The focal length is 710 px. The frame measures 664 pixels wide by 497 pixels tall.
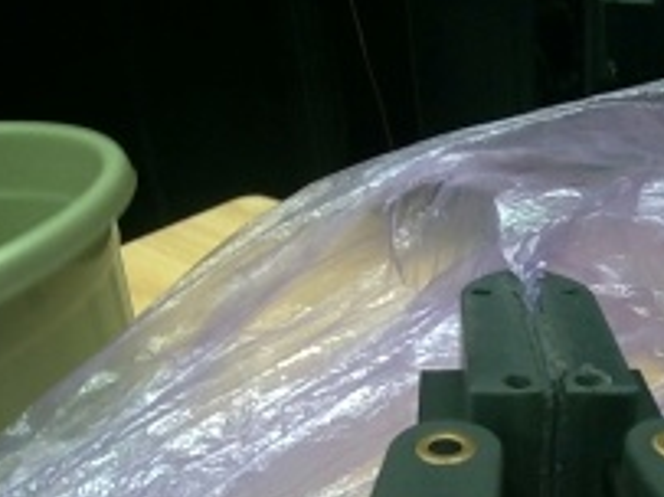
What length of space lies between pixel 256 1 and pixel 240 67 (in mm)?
146

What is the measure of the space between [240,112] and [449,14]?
51.8cm

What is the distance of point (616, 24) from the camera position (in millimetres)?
1525

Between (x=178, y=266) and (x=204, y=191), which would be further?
(x=204, y=191)

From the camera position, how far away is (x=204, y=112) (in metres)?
1.630

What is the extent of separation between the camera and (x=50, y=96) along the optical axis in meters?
1.436

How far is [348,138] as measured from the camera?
1.719 metres

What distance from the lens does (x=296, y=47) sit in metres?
1.597

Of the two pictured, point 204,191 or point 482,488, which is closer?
point 482,488

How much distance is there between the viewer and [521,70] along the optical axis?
62.31 inches

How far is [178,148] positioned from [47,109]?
0.271 m

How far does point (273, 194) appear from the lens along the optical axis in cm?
176.8

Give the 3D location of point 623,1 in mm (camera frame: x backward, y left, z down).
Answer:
(-1498, -641, -548)

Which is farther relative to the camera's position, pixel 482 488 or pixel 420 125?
pixel 420 125

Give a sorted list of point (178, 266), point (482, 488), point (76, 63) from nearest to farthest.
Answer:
point (482, 488) < point (178, 266) < point (76, 63)

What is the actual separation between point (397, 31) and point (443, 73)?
0.478ft

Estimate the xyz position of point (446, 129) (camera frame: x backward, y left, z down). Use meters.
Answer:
(-1.714, -0.281, -0.289)

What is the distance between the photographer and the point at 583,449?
0.240ft

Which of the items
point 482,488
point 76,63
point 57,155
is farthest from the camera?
point 76,63

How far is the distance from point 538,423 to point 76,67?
1.509 meters

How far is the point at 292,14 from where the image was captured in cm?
157.4

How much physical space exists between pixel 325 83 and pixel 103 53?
45.7 centimetres

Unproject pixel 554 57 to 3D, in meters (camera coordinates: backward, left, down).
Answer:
(-1.685, -0.543, -0.469)
